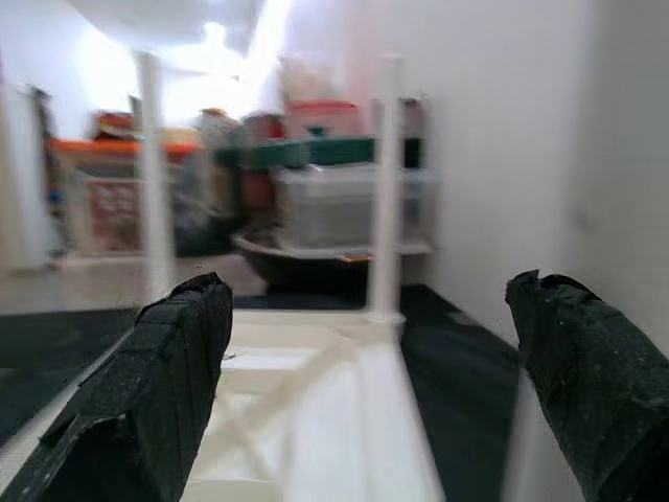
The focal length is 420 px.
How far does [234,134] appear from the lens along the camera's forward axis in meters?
1.12

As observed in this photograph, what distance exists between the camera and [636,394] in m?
0.06

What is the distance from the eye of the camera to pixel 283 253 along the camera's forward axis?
765 mm

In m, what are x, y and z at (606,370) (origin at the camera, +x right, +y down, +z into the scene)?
(0.044, 0.020, 0.069)

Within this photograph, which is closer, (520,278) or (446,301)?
(520,278)

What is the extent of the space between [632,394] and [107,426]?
7.5 cm

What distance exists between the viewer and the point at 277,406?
425mm

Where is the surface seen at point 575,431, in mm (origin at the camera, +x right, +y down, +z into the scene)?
(44, 33, 77)

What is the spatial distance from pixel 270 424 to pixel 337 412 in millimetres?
66

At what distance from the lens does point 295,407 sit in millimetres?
425

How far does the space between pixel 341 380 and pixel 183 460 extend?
414mm

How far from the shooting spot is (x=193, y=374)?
0.261ft

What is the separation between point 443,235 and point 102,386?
757mm

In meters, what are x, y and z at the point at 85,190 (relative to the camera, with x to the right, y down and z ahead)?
(-0.587, -0.132, 1.005)

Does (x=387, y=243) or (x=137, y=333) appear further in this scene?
(x=387, y=243)

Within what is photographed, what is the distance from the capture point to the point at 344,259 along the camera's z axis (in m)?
0.74

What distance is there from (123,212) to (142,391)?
1082mm

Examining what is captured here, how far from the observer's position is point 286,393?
44.4 centimetres

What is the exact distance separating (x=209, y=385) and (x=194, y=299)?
0.02 metres

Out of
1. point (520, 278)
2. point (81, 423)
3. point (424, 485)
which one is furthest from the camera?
point (424, 485)

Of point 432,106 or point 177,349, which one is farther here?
point 432,106

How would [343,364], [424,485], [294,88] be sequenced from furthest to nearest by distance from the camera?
[294,88]
[343,364]
[424,485]

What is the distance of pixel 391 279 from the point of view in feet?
2.02
